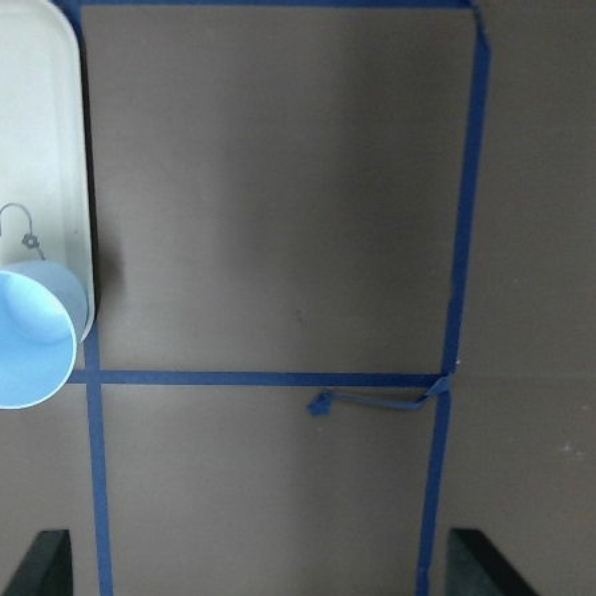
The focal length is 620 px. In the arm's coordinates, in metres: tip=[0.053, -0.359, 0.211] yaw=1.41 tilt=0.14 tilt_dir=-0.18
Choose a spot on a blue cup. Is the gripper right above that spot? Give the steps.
Blue cup: at (8, 324)
Where the gripper would land: (239, 316)
Offset right in the picture ~ -0.145 m
Offset up in the picture ~ 0.001 m
Picture right, in the arm's axes = (cos(yaw), sin(yaw)) = (cos(1.41), sin(1.41)) = (0.160, 0.987)
Picture up, in the arm's axes = (-sin(yaw), cos(yaw)) = (-0.987, 0.160)
Move = offset right * picture right + offset up * picture up = -0.145 * (0.160, 0.987) + 0.001 * (-0.987, 0.160) = (-0.024, -0.143) m
Goal = tip + move = (0.053, -0.359) + (-0.024, -0.143) = (0.029, -0.502) m
Distance to move = sqrt((-0.024)**2 + (-0.143)**2) = 0.145 m
Lined up (within 0.02 m)? 0.145 >= 0.02, so no
